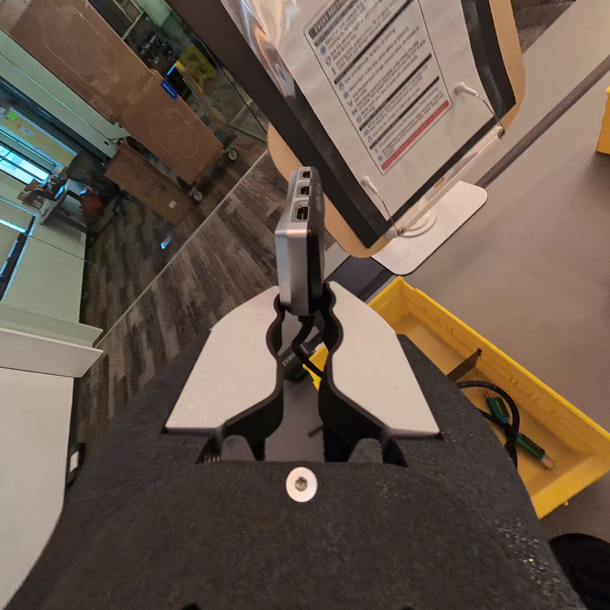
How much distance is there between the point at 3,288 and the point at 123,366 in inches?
77.75

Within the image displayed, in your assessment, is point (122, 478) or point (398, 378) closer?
point (122, 478)

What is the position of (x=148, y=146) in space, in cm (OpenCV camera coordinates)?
(-141.4, -142.8, 231.2)

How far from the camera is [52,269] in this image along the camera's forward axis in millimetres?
3612

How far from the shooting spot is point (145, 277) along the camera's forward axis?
2895 mm

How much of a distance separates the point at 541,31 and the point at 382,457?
240.7 cm

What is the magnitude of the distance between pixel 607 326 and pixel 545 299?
0.224ft

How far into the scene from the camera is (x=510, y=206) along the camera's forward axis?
452 mm

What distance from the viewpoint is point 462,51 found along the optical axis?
12.50 inches

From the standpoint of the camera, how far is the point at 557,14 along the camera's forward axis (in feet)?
4.585

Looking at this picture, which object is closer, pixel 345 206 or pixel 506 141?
pixel 345 206

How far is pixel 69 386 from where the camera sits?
2.612 metres

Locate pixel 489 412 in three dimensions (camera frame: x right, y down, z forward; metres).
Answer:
(0.257, 0.151, 0.357)

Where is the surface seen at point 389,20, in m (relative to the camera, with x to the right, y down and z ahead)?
(0.093, -0.312, 0.280)

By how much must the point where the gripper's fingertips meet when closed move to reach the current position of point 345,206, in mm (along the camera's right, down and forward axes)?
(58, -129, 216)

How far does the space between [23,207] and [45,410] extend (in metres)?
3.826

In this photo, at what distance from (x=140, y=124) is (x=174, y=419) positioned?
2.997 m

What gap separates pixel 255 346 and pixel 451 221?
0.533 meters

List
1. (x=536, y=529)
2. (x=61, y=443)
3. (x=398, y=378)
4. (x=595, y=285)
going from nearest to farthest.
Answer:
(x=536, y=529) < (x=398, y=378) < (x=595, y=285) < (x=61, y=443)

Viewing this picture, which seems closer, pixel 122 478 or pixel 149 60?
pixel 122 478

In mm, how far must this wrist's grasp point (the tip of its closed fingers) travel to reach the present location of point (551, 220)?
496

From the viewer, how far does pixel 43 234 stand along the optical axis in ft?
13.066

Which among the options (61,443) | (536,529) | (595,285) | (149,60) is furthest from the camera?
(149,60)

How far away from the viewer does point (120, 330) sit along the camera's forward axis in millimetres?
2713

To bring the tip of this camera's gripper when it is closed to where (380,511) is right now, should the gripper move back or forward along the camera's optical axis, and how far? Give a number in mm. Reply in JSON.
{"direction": "back", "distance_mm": 98}

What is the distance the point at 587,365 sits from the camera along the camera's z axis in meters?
0.328

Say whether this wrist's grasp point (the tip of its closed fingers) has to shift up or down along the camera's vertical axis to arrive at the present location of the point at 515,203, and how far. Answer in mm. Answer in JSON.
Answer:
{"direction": "up", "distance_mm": 170}
